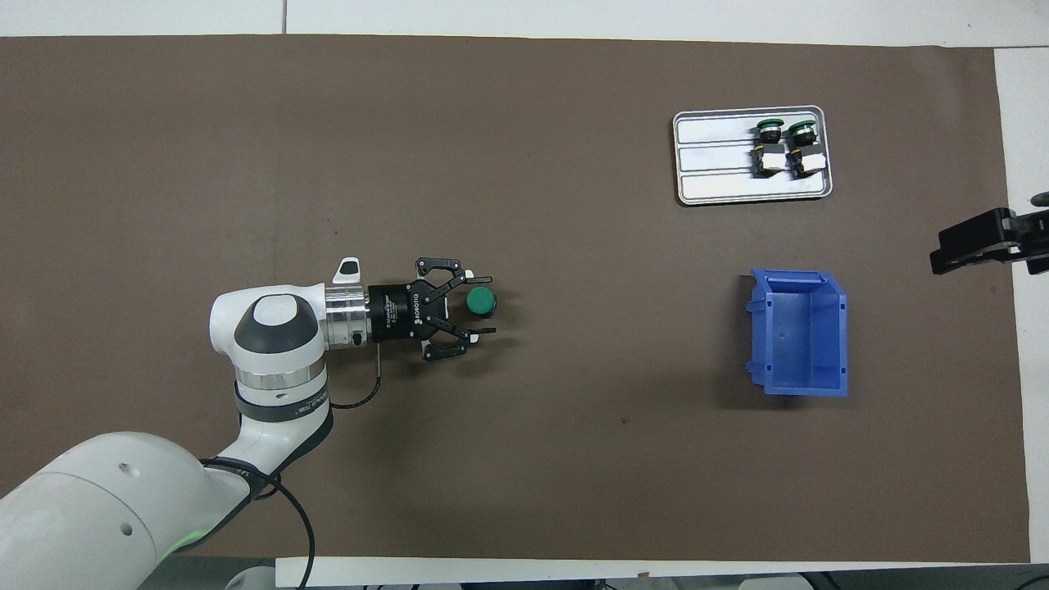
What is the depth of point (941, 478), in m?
0.831
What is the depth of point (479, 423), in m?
0.838
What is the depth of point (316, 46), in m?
0.881
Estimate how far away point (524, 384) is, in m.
0.838
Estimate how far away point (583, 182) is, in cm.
87.0
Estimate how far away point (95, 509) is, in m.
0.378
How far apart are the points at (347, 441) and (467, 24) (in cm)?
67.0
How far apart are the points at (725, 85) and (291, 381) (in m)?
0.761
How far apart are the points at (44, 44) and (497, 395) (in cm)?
90.2
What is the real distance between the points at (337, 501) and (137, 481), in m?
0.449
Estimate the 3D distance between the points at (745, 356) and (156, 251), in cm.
90.3
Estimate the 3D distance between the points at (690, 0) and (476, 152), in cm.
41.9
